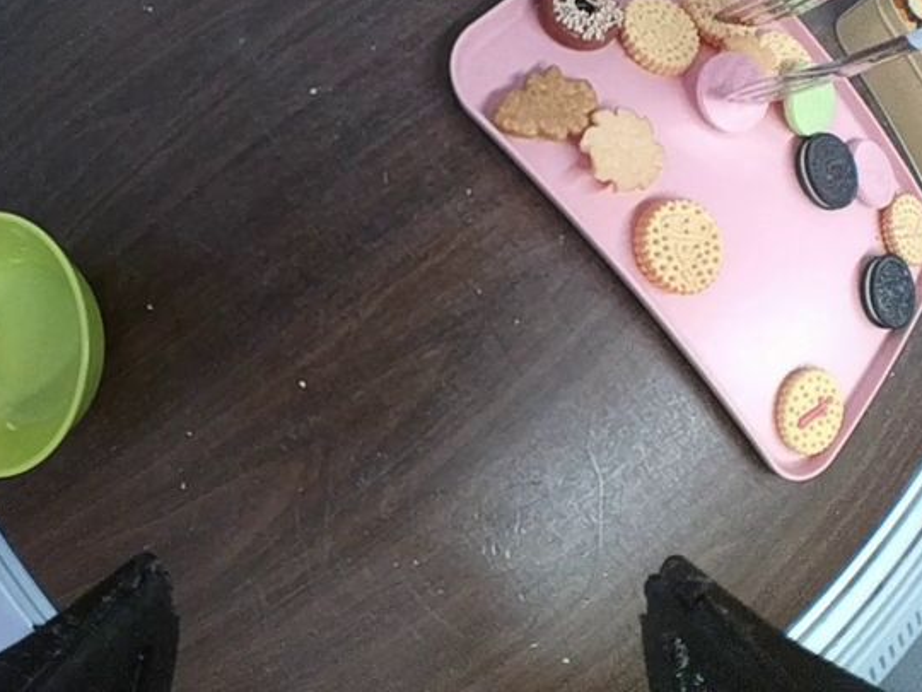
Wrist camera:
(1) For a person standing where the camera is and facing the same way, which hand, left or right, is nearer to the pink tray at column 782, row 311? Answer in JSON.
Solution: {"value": "right"}
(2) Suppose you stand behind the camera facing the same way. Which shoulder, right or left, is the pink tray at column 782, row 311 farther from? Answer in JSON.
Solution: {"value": "left"}
